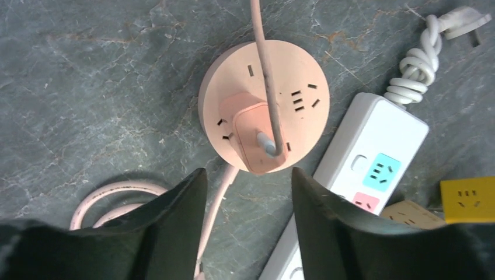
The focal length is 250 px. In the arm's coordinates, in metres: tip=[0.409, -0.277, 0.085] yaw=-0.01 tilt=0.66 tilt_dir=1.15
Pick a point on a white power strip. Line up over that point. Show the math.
White power strip: at (380, 134)
Where the gripper would land: (248, 172)
Gap right in the picture: about 0.136 m
Gap up in the picture: about 0.001 m
Picture right, in the arm's axes = (cos(yaw), sin(yaw)) = (cos(-0.01), sin(-0.01)) = (1.000, -0.010)
Picture up, in the arm's axes = (-sin(yaw), cos(yaw)) = (0.010, 1.000)
Move = gap right * picture right + gap up * picture up = 0.136 * (1.000, -0.010) + 0.001 * (0.010, 1.000) = (0.136, 0.000) m
Goal = tip + move = (0.409, -0.277) + (0.136, 0.000) = (0.545, -0.277) m
Distance to move = sqrt(0.136^2 + 0.000^2) = 0.136 m
Lined up before moving (within 0.02 m)? 0.136 >= 0.02, so no
